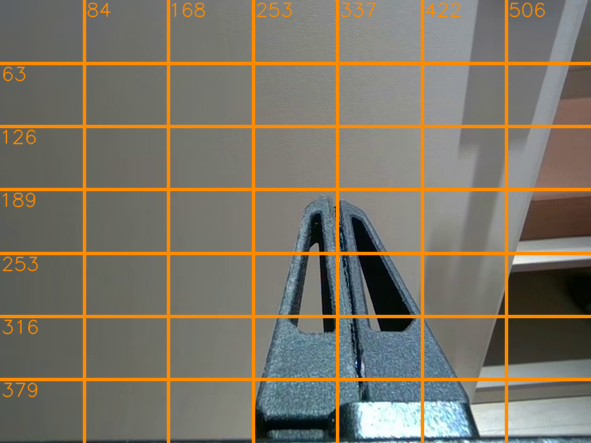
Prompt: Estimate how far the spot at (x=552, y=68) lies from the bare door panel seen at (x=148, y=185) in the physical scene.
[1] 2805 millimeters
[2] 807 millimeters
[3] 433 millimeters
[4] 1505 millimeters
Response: 3

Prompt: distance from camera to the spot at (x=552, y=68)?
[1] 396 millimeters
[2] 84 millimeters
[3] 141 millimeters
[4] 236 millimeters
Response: 1

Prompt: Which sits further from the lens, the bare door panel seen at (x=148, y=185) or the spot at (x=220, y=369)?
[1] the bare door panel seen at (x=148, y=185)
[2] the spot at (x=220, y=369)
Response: 2

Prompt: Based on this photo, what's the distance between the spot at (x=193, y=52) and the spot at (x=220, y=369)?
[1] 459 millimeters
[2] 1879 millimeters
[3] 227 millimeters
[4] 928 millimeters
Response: 1

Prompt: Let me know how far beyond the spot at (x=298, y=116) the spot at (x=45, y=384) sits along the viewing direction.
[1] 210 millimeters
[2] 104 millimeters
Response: 1

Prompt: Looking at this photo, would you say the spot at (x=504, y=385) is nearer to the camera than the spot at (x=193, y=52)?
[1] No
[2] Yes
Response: 1

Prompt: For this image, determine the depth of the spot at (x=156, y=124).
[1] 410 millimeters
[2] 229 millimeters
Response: 1

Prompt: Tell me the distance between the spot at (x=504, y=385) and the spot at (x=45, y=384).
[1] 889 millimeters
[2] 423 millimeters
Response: 1

